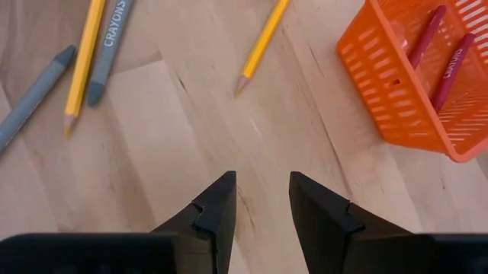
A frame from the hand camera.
The straight-line distance between the gripper tips and the yellow pencil at x=95, y=11 is 14.9 centimetres.
The side-to-side move that centers the gripper on the orange bin at x=395, y=87 is 8.2 centimetres to the right.
To line the gripper up with the red crayon at x=451, y=71, it should move 16.4 centimetres to the right and 3.6 centimetres up.
In the camera picture, the jaws need to travel toward the orange bin at x=395, y=87 by going up.
Along where the gripper points, the separation between its tips and the orange bin at x=395, y=87 is 5.6 centimetres.
Moving straight along its axis, the tool tip reaches the level of the red crayon at x=451, y=71 after 11.7 centimetres.
